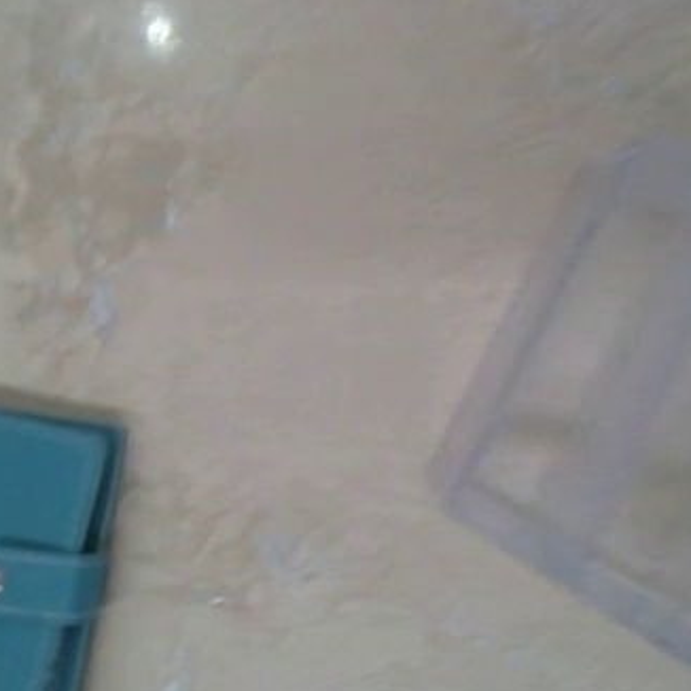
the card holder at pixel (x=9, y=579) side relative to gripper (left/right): left
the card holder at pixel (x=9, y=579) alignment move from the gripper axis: left 10.4 centimeters, down 12.3 centimeters
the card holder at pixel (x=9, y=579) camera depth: 27.0 centimeters
